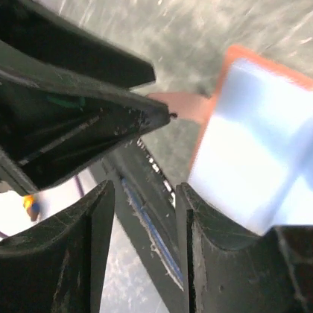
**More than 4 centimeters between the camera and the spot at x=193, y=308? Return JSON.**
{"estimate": true}

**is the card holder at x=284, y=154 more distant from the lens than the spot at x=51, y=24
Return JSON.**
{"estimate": true}

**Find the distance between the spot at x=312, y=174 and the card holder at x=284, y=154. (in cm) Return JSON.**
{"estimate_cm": 1.9}

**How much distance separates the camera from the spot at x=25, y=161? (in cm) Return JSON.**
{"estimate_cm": 14.0}

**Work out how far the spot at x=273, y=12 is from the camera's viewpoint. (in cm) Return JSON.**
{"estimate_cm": 16.0}

